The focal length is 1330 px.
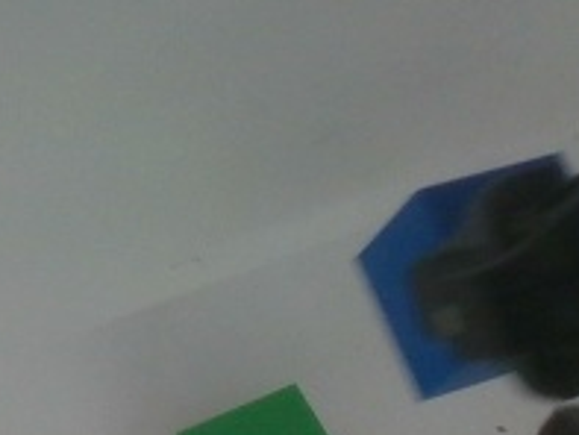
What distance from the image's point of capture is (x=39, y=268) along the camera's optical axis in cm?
63.9

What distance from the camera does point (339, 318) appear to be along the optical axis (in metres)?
0.654

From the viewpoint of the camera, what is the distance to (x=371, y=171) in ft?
2.345

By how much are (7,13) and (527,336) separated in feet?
1.585

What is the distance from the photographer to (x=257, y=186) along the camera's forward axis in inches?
27.43

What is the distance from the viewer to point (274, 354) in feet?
2.082

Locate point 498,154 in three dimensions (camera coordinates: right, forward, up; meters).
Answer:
(0.110, 0.734, 0.034)

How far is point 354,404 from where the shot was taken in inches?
24.63

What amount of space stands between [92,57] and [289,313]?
18.9cm

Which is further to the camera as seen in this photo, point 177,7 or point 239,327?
point 177,7

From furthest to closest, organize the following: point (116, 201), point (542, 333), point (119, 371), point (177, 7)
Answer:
point (177, 7) > point (116, 201) > point (119, 371) > point (542, 333)

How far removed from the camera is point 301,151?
71.5 centimetres

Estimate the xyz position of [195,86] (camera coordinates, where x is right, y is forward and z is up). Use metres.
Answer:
(-0.051, 0.729, 0.072)

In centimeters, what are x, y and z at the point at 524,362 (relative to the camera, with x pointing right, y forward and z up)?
(5.4, 32.6, -3.4)

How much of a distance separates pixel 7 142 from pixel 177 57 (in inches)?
4.52

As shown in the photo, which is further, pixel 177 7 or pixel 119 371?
pixel 177 7

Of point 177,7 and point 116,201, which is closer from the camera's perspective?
point 116,201

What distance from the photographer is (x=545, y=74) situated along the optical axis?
30.62 inches

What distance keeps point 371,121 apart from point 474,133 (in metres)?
0.055

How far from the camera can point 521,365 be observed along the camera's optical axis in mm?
327

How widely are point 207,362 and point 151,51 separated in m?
0.201

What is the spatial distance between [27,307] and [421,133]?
241mm

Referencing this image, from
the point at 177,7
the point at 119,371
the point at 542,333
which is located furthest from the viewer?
the point at 177,7
